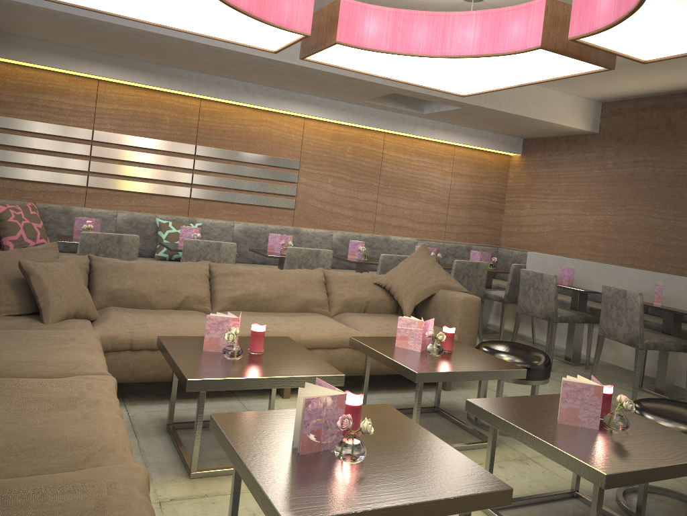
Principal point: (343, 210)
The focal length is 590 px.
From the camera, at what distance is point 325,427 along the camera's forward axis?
1688 mm

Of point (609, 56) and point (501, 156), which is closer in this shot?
point (609, 56)

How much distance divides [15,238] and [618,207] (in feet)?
17.8

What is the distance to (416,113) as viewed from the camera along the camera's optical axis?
6.30 meters

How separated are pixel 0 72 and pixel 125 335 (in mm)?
3174

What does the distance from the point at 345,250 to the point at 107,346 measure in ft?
11.7

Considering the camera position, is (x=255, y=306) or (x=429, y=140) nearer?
(x=255, y=306)

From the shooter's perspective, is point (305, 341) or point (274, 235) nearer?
point (305, 341)

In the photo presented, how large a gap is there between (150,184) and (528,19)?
3857mm

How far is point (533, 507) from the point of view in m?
2.37

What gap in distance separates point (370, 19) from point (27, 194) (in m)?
3.58

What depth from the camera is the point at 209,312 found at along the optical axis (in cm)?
355

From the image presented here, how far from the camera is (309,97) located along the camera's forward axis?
19.4ft

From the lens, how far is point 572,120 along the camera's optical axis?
604 centimetres

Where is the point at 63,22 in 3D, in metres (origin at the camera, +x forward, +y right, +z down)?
(4.19, -1.98, -1.33)

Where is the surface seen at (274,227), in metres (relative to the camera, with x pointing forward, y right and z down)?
(5.84, -0.68, 0.16)

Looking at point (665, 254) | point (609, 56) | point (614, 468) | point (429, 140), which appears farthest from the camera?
point (429, 140)

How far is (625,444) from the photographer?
2025mm

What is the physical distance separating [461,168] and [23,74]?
15.2ft

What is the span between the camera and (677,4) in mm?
1982

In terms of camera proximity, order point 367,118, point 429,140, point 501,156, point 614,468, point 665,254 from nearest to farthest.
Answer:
point 614,468, point 665,254, point 367,118, point 429,140, point 501,156

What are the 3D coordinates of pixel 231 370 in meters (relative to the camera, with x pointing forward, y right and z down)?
(2.36, -0.44, 0.63)

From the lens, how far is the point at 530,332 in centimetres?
613
